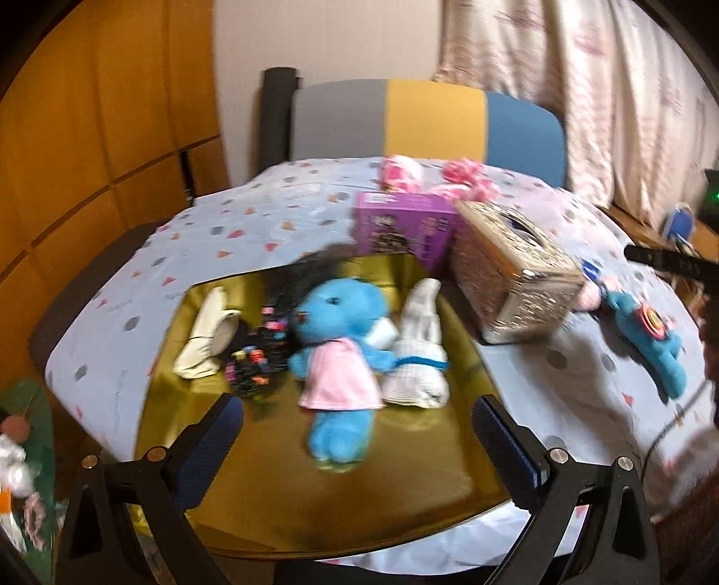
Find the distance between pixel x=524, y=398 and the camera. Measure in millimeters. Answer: Approximately 227 mm.
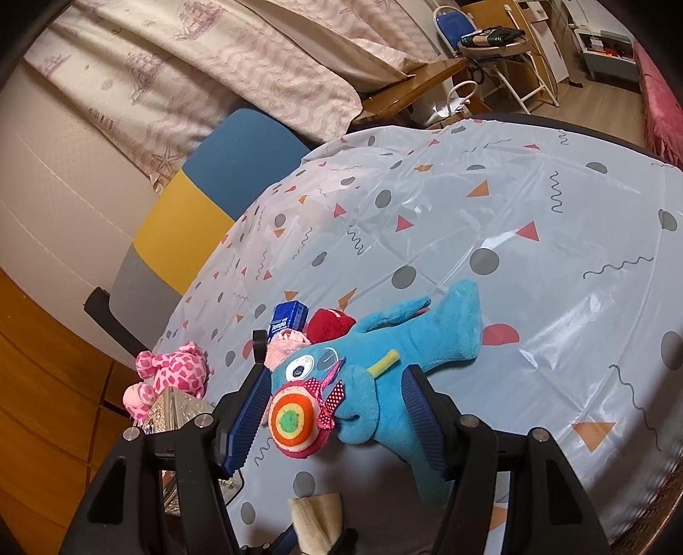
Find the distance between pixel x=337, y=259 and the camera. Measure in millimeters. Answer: Approximately 380 mm.
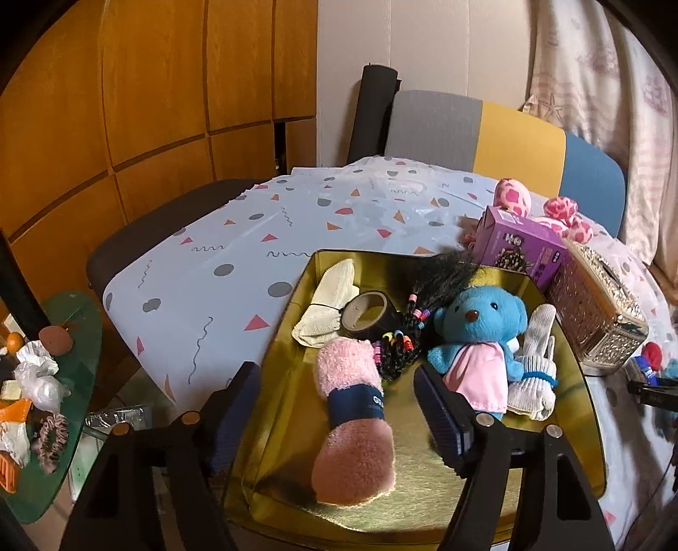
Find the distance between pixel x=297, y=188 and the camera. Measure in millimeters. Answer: Approximately 587 mm.
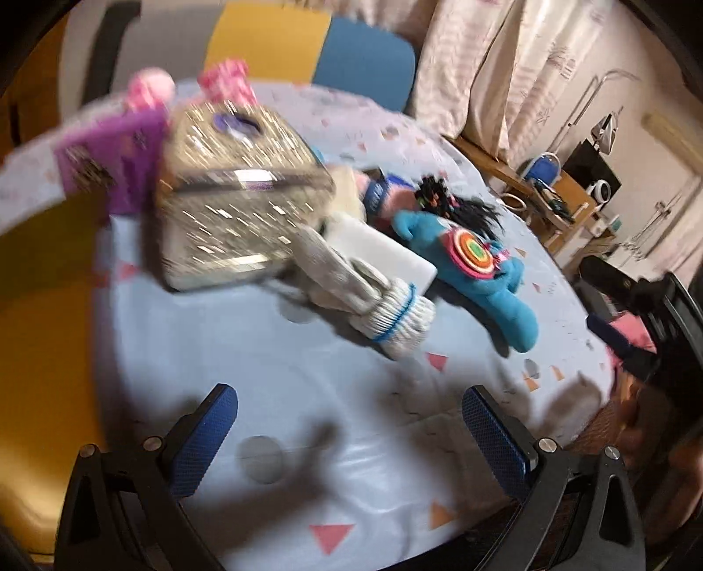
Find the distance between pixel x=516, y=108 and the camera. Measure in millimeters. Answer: Approximately 866 mm.
